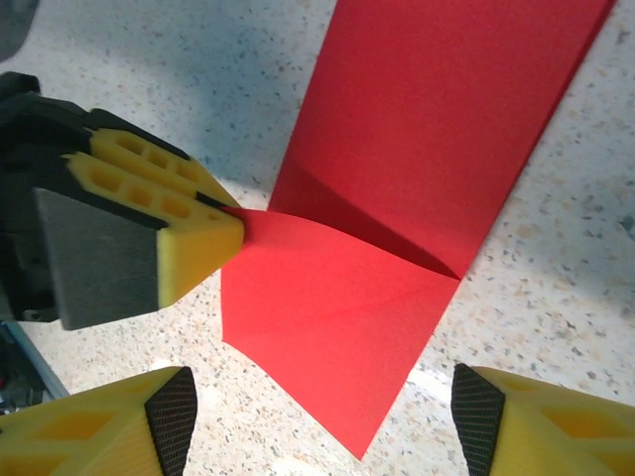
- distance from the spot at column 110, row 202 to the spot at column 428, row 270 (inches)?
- 4.4 in
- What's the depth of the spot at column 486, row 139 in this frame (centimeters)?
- 13.2 cm
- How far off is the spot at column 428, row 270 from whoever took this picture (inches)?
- 5.8 in
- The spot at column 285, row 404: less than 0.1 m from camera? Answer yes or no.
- No
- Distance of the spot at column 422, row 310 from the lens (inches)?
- 5.9 in
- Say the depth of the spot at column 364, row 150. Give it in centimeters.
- 15.9 cm
